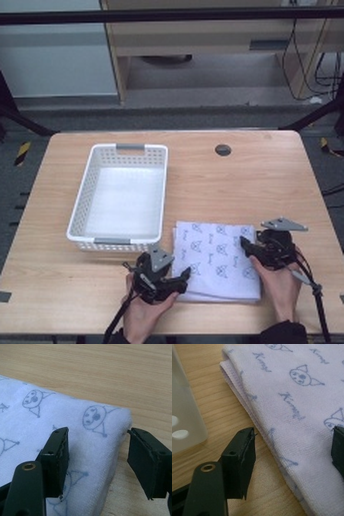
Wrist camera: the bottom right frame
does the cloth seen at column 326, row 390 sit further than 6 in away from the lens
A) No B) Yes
A
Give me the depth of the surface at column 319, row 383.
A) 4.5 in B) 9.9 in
A
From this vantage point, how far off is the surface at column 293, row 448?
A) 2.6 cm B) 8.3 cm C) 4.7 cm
B
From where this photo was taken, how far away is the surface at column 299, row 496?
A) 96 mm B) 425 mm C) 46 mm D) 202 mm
A
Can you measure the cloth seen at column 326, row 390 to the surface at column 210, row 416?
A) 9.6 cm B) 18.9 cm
A
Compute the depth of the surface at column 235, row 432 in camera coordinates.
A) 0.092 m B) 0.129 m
B
